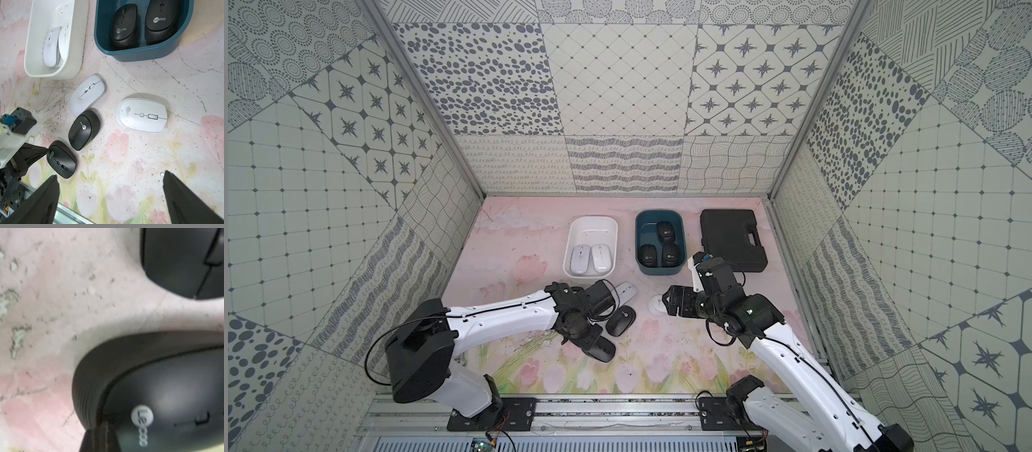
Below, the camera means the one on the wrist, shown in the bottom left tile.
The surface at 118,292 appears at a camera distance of 0.109 metres.
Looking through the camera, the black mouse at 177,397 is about 0.100 metres away.
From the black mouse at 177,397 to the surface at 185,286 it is 0.043 metres.
